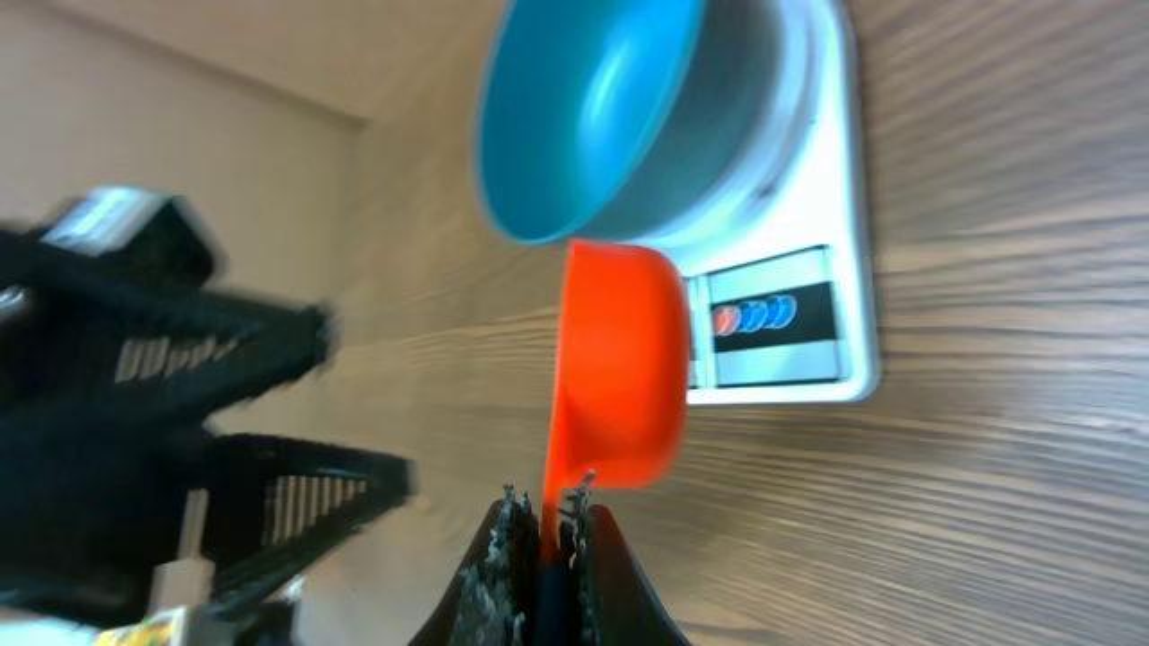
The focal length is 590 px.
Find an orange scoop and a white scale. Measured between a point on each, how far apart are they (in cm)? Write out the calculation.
Orange scoop: at (623, 329), depth ≈ 11.0 cm
White scale: at (767, 248), depth ≈ 25.7 cm
Offset in the image plane ≈ 8.4 cm
Depth offset = 25.7 - 11.0 = 14.7 cm
Distance = √(offset in the image plane² + depth offset²) = √(8.4² + 14.7²) = 16.9 cm
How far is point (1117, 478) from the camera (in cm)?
17.1
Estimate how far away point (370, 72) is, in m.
0.799
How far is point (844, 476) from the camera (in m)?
0.236
